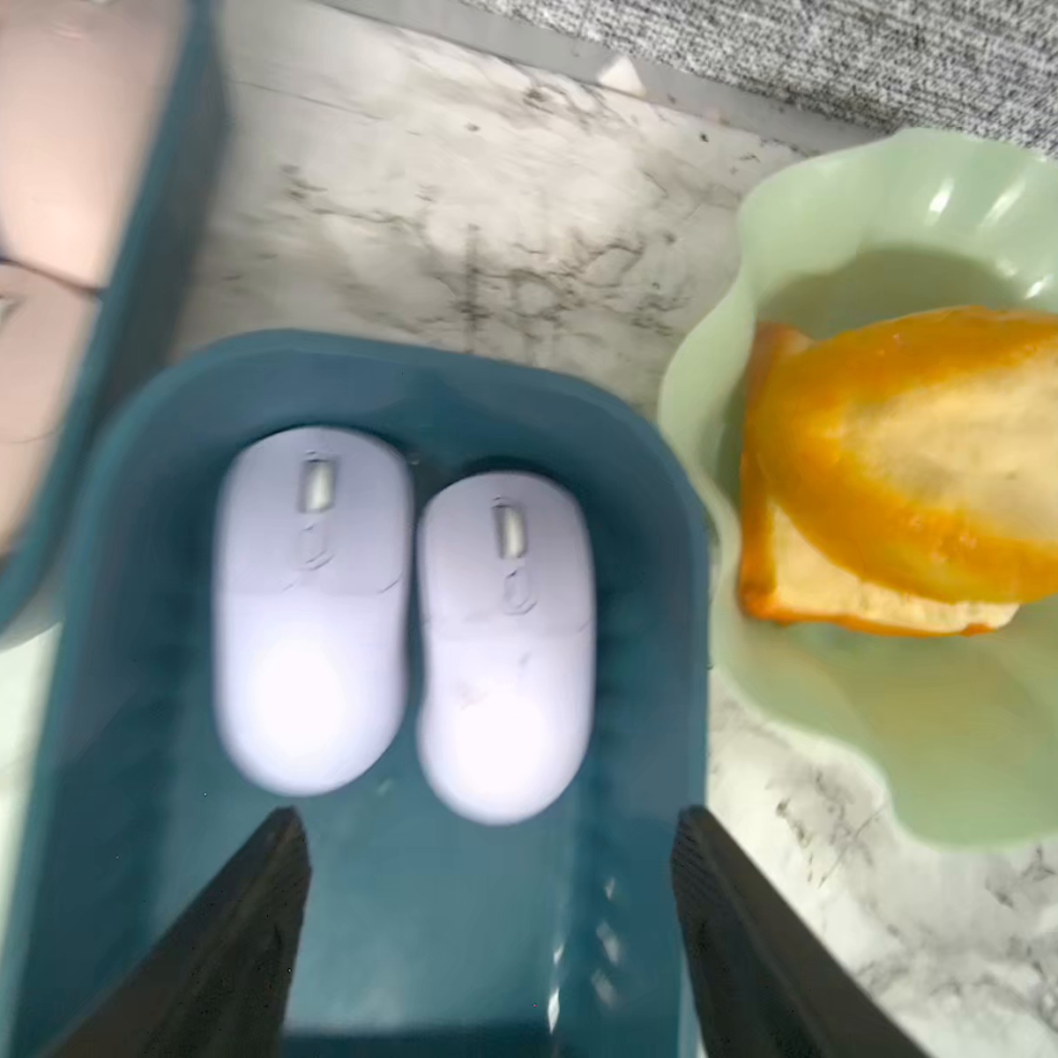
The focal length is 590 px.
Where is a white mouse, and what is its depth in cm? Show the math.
Location: (502, 534)
Opposite edges: (425, 648), (594, 648)
Size in the image = 594 - 425 = 169 px
Physical size ≈ 5.4 cm
Depth = focal length · physical size / size in the image = 590 · 5.4 / 169 = 18.9 cm
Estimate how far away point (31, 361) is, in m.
0.174
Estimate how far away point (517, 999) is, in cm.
20.2
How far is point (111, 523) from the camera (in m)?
0.145
